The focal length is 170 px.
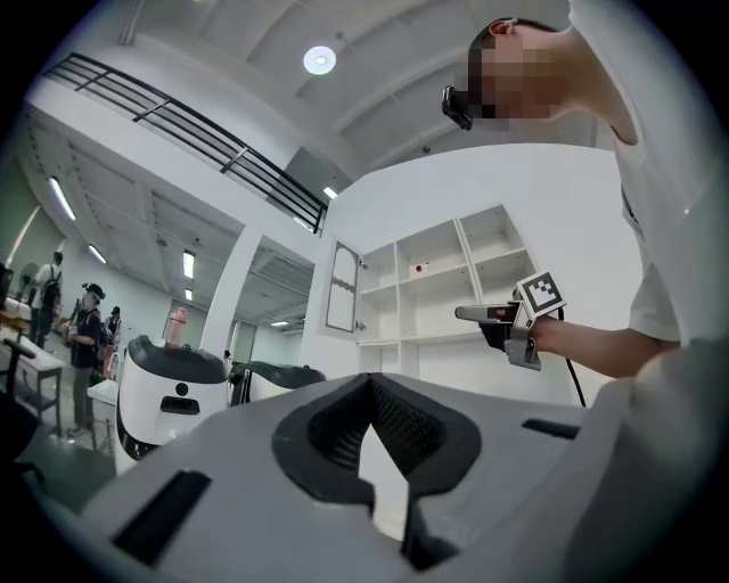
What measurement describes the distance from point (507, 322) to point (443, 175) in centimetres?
173.4

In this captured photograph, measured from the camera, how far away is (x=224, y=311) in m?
1.28

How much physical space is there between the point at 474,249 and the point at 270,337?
797.3 centimetres

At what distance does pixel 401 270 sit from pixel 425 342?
0.47 meters

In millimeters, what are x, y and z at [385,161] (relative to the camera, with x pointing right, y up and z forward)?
(604, 3799, 4365)

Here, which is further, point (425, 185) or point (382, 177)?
point (382, 177)

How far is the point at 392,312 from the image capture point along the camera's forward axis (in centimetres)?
123.1

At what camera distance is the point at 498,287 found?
842 millimetres

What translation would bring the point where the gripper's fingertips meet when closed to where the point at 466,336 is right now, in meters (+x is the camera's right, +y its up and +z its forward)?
(0.499, -0.181, 0.664)

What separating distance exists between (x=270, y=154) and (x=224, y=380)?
365.2cm

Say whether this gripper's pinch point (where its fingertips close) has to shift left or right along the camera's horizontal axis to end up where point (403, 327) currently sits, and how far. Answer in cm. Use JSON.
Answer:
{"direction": "right", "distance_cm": 20.4}

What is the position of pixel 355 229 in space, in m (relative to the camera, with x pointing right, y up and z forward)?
(-0.107, 0.715, 1.967)

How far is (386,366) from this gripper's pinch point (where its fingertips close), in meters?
1.13

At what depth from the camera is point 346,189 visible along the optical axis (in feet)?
8.64

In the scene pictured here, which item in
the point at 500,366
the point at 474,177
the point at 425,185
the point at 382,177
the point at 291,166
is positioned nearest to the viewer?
the point at 500,366

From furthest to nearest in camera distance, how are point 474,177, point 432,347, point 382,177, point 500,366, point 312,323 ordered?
point 382,177 > point 312,323 > point 474,177 > point 432,347 > point 500,366

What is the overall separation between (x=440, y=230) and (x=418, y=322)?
0.60m

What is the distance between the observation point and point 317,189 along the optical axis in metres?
4.46

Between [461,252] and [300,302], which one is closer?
[461,252]

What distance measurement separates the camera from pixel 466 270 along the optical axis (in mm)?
811

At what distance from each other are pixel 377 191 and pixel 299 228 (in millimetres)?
1140

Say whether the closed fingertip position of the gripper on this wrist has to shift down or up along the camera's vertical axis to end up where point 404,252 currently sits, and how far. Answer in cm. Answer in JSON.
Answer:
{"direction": "up", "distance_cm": 32.7}

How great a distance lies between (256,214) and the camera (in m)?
1.70

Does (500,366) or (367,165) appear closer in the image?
(500,366)

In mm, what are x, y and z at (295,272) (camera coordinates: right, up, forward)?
(-1237, 306, 2935)

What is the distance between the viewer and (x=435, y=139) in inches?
147.29

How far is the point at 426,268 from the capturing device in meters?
0.94
